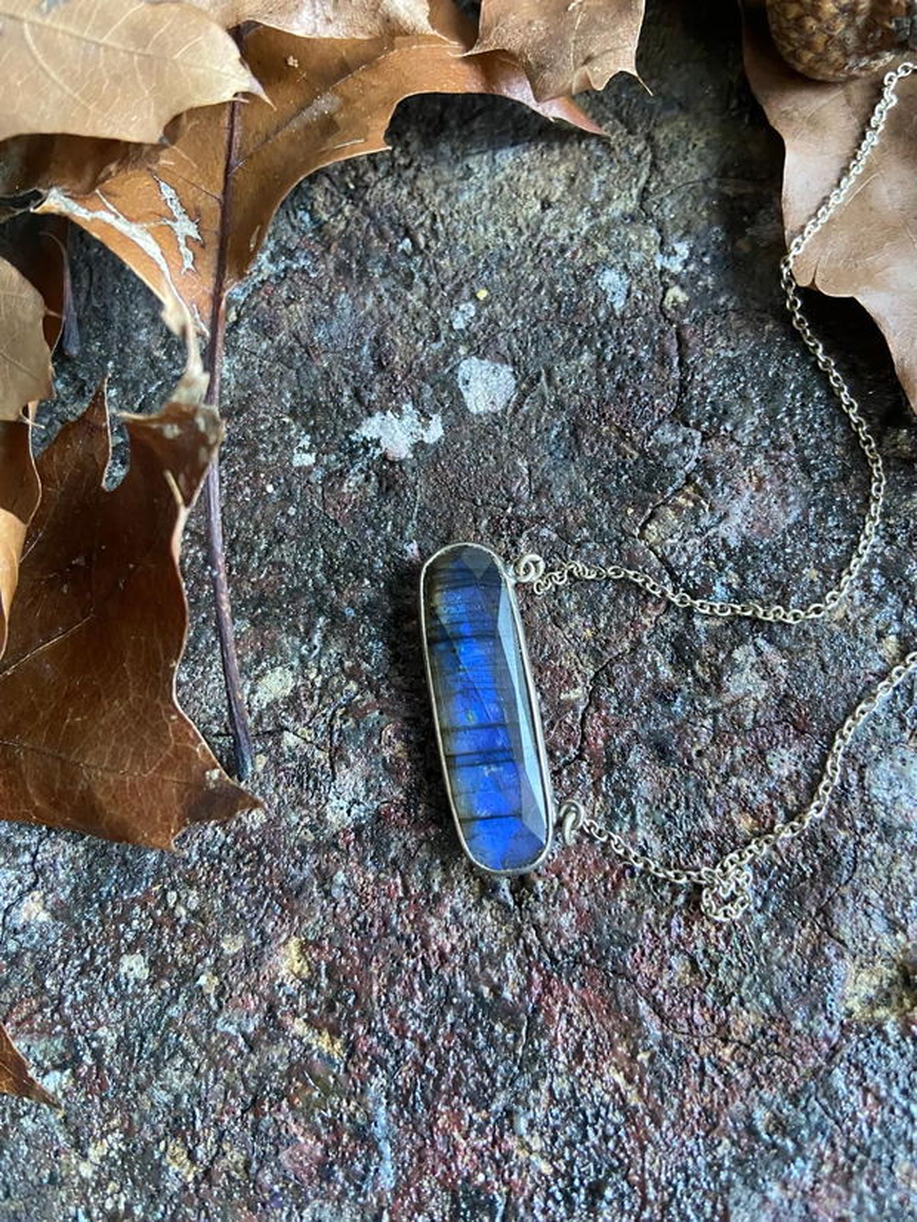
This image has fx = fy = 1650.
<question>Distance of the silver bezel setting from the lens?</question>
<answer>16 cm</answer>
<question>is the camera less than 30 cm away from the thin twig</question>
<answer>yes</answer>
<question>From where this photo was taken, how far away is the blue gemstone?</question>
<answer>16 cm</answer>
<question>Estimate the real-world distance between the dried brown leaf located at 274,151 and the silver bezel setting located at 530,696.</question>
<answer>6 cm</answer>
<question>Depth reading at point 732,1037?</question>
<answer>15 cm</answer>
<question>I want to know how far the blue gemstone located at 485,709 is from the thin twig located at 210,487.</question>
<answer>3 cm</answer>
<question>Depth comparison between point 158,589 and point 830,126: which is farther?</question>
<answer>point 830,126</answer>
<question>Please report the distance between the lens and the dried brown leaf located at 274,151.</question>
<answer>16 cm</answer>
